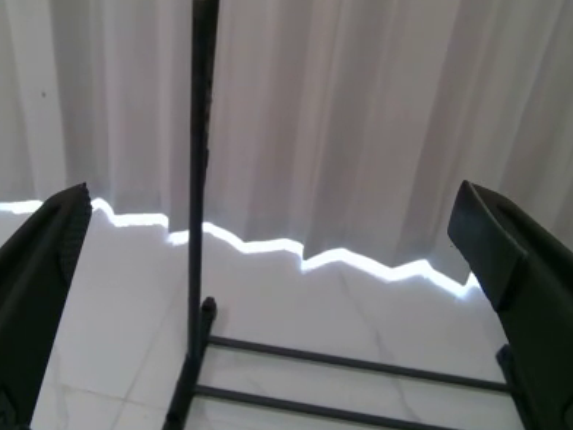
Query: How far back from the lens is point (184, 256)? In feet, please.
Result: 4.3
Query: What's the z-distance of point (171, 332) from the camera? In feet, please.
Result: 3.5
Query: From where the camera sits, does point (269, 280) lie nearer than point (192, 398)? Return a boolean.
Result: False
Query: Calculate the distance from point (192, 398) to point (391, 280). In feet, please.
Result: 2.2
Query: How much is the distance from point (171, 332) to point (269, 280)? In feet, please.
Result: 1.1
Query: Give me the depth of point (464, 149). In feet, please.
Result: 4.4
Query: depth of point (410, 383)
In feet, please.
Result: 3.5
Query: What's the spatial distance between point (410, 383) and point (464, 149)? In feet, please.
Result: 2.1
